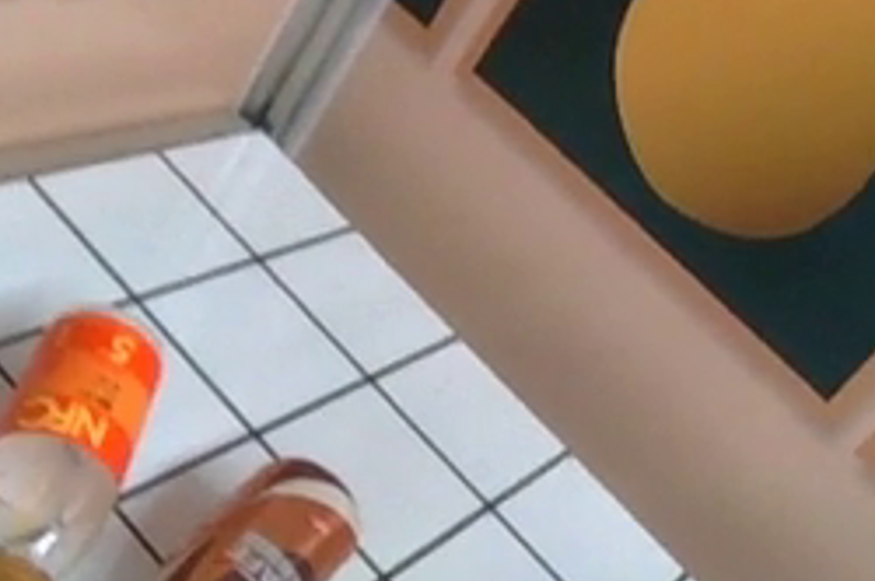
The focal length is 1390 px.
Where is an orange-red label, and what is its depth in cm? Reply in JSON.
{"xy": [92, 379], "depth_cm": 59.5}
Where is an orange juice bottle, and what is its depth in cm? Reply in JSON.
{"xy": [61, 456], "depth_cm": 57.2}
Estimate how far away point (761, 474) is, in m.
0.85
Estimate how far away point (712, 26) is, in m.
0.81
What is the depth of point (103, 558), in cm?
60.6
